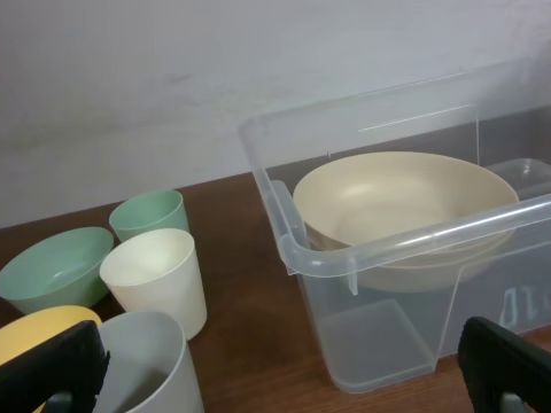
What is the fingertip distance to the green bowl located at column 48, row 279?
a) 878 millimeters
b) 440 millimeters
b)
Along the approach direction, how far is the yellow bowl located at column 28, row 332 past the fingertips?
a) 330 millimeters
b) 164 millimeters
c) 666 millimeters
b)
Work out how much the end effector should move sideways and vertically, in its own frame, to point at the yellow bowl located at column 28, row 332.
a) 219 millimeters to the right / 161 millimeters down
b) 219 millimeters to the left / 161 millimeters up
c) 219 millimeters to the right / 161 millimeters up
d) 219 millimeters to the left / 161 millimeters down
d)
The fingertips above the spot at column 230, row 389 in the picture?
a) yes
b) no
a)
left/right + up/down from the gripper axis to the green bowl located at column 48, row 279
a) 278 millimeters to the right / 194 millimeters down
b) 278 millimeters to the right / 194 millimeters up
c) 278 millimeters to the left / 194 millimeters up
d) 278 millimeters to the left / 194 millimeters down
d)
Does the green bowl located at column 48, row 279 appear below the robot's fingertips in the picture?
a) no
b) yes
a)
